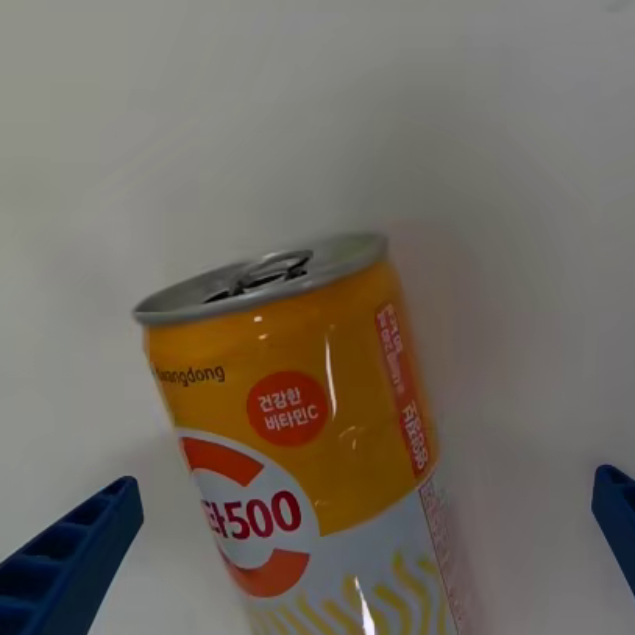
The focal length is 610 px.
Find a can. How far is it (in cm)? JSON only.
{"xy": [336, 531], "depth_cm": 11.0}
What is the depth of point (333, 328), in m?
0.10
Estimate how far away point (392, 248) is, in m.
0.14
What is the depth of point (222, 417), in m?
0.10
